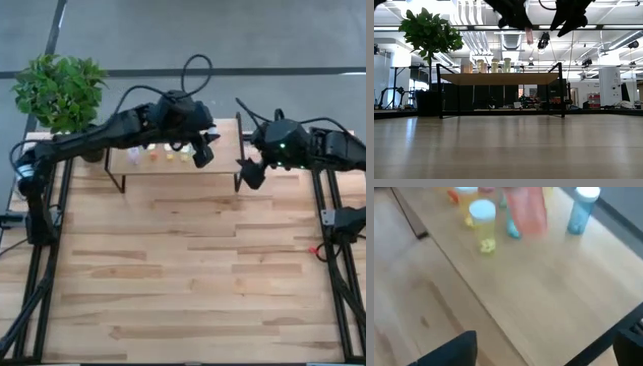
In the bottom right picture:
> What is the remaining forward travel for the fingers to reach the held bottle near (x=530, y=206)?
Estimated 0.128 metres.
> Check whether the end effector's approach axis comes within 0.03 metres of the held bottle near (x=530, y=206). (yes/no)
No
